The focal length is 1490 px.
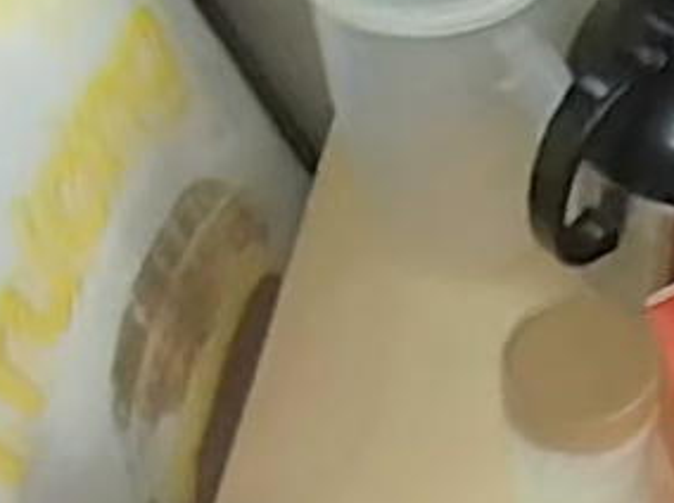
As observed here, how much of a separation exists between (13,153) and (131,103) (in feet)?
0.321

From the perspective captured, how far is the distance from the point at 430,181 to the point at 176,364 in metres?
0.163

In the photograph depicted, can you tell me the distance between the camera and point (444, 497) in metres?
0.763

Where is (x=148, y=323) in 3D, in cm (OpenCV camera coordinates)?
(-9.6, 3.7, 77.3)

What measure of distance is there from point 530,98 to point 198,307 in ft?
0.717

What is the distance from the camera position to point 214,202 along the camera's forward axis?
83.4 cm

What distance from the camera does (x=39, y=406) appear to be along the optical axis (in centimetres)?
68.3

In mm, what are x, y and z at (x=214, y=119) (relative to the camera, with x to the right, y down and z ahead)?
(-67, -73, 849)

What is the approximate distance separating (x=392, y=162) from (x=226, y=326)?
0.133m

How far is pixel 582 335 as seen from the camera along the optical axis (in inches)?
25.77

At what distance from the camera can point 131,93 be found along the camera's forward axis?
0.779 metres

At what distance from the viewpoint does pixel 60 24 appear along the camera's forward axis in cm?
73.6

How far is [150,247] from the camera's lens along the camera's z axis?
2.560 feet

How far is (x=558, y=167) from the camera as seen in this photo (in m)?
0.692

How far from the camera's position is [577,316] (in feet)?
2.163

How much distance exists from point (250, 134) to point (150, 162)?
0.103m

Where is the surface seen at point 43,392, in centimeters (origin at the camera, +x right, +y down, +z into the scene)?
(-13.2, 6.4, 68.8)

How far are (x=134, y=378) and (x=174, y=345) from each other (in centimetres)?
4.0
